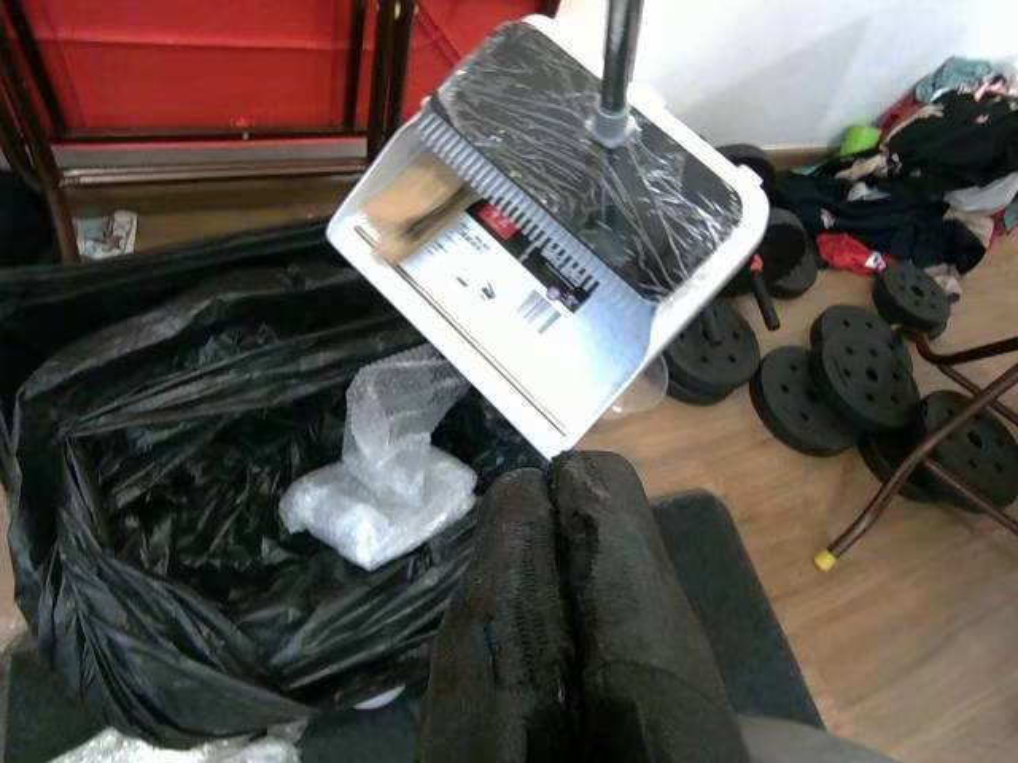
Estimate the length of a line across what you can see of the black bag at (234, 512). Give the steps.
Actual size ≈ 41.1 cm
Edges: (183, 261), (277, 722)
Apparent size = √((277 − 183)² + (722 − 261)²) = 470 px
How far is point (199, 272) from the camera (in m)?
0.596
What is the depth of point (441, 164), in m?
0.545
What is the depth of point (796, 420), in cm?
108.1
